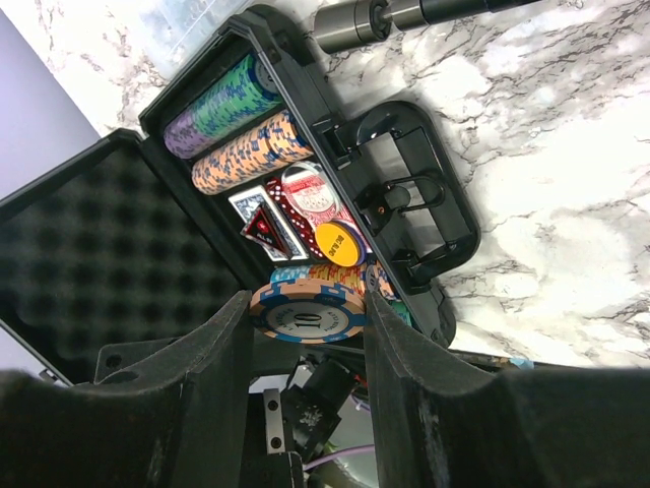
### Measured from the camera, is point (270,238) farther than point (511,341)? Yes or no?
yes

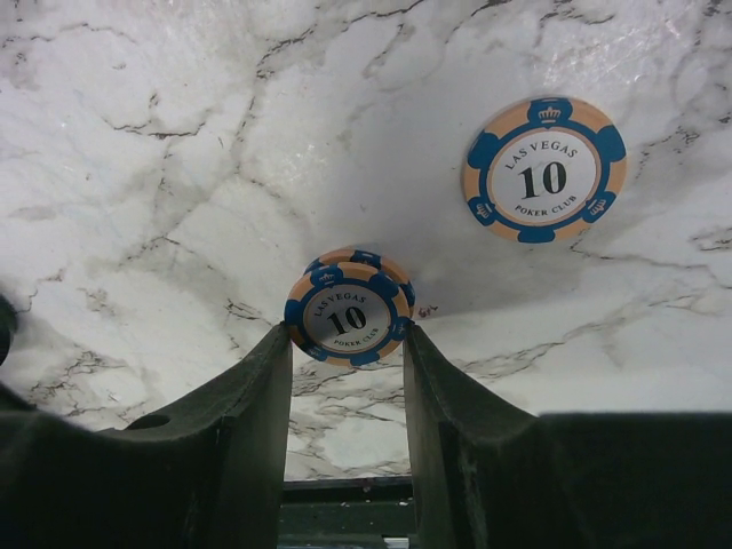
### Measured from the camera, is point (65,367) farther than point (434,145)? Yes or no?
yes

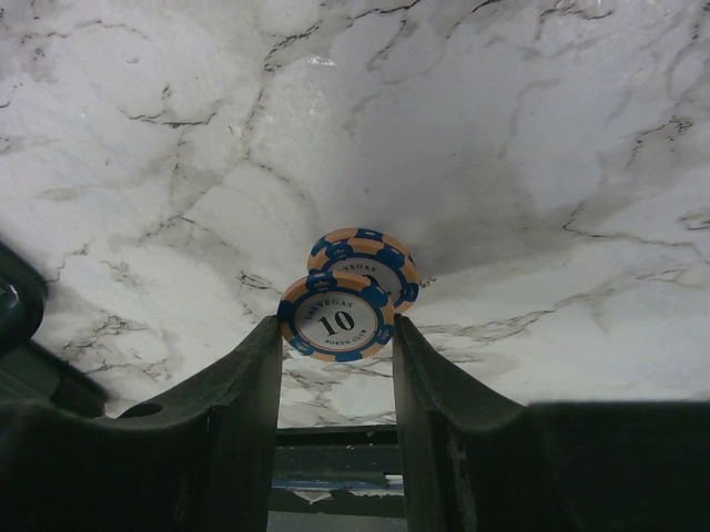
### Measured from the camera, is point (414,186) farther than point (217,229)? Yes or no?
no

